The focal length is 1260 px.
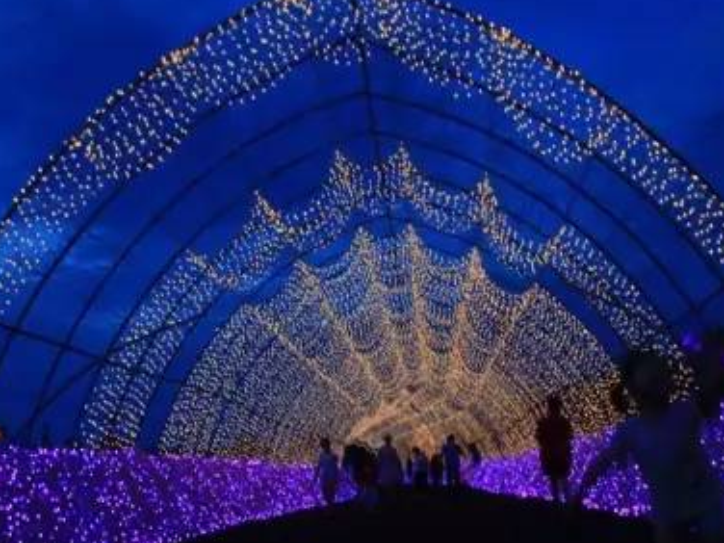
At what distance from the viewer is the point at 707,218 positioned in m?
12.1

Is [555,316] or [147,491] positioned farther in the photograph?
[555,316]

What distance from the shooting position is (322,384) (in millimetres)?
36169

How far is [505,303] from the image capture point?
83.2ft

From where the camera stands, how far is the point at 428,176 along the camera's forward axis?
18.1 m

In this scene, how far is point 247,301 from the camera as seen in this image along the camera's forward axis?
23.5m

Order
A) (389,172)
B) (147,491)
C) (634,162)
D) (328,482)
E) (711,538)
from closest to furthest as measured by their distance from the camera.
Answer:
(711,538) < (634,162) < (147,491) < (389,172) < (328,482)

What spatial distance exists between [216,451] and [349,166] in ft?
40.5

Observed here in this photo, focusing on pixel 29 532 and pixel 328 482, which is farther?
pixel 328 482

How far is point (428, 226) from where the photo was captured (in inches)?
823

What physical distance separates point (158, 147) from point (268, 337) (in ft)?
49.6

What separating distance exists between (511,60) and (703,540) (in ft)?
26.0

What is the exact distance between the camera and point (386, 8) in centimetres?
1215

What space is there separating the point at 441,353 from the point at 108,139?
78.1 feet

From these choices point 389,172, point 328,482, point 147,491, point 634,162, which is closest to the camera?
point 634,162

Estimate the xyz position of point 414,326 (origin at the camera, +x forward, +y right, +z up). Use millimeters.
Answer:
(31379, 1323, -1372)

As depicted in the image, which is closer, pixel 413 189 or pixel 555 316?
pixel 413 189

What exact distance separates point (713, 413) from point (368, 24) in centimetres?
792

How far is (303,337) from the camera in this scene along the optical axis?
2921 centimetres

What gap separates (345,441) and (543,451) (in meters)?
35.4

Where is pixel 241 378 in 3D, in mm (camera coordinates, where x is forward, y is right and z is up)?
(27238, -2617, -2324)

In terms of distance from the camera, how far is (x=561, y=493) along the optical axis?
20817 mm

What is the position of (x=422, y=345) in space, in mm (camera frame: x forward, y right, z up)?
(33539, 1621, -1981)
